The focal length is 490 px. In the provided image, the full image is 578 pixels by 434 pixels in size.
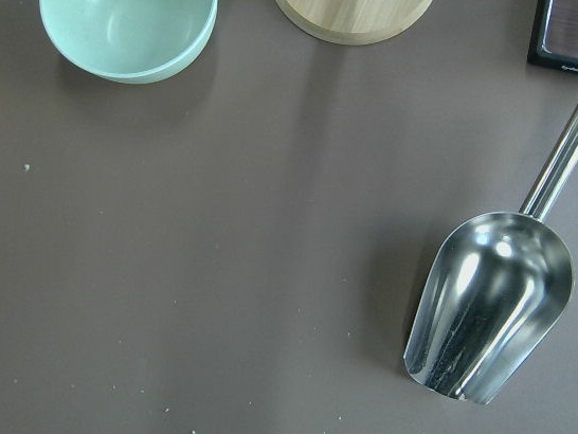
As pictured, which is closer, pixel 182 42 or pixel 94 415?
pixel 94 415

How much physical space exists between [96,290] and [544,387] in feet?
1.181

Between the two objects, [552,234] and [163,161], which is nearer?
[552,234]

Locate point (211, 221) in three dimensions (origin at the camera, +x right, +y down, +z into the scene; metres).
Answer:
(-0.063, 0.004, 0.400)

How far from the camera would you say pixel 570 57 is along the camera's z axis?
39.2 centimetres

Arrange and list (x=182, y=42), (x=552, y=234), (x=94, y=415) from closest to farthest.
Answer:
(x=552, y=234)
(x=94, y=415)
(x=182, y=42)

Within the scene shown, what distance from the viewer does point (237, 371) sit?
1.262ft

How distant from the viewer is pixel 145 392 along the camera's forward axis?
1.264ft

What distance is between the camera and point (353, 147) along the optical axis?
1.324ft

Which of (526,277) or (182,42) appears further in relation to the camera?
(182,42)

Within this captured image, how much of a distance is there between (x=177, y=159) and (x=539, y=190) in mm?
280

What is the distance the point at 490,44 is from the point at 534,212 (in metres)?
0.156

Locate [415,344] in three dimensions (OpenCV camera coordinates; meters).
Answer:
(0.095, 0.096, 0.365)

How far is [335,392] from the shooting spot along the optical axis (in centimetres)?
38.0

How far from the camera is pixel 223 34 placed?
16.54 inches

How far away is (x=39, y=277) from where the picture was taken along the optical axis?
399mm

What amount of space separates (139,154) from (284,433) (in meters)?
0.252

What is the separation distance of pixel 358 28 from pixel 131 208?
9.42 inches

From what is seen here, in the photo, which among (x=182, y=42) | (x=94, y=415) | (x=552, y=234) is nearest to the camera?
(x=552, y=234)

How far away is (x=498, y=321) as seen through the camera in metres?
0.362

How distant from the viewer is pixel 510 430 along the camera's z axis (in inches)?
14.63

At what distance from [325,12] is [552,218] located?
9.88 inches

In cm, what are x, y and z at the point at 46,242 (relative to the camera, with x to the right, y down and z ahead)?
(-19.8, 2.1, 40.3)
